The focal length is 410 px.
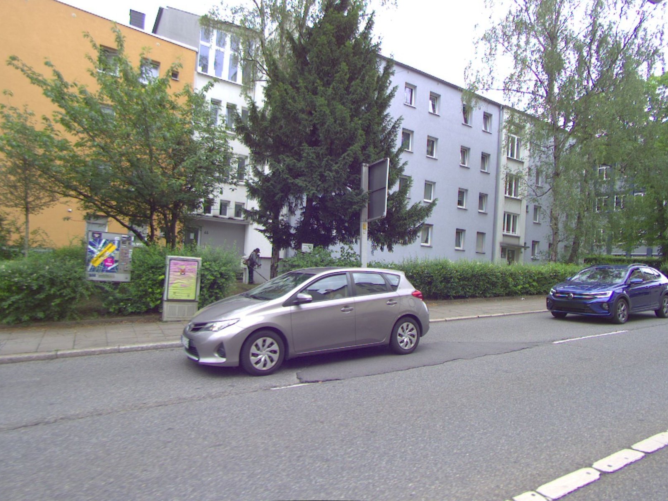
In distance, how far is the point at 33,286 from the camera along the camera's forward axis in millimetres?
7959

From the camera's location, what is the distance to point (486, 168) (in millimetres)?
29919

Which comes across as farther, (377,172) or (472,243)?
(472,243)

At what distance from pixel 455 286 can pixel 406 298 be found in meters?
7.96

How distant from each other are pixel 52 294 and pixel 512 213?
31.0 m

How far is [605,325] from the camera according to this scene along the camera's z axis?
997cm

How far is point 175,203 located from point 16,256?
15.8ft

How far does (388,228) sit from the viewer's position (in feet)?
50.7

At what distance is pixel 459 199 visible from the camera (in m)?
29.0

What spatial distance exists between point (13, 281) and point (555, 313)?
1325 cm

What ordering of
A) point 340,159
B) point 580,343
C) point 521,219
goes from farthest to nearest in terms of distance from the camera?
point 521,219
point 340,159
point 580,343

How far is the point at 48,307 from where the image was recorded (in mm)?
8135

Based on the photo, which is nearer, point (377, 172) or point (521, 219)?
point (377, 172)

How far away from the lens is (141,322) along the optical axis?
8.62 m

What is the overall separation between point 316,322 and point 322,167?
6.15 metres

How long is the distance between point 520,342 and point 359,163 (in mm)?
6454

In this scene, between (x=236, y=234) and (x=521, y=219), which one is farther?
(x=521, y=219)

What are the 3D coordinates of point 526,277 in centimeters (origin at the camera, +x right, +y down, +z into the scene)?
(766, 103, 1665)

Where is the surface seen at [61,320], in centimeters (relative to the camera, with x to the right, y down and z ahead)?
(-558, 138, 825)

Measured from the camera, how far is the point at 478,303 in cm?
1360

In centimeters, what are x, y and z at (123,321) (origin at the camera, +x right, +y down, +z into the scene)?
(-450, 145, 862)

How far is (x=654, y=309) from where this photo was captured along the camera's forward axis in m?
12.3

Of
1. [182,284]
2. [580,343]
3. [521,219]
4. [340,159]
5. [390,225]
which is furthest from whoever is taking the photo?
[521,219]
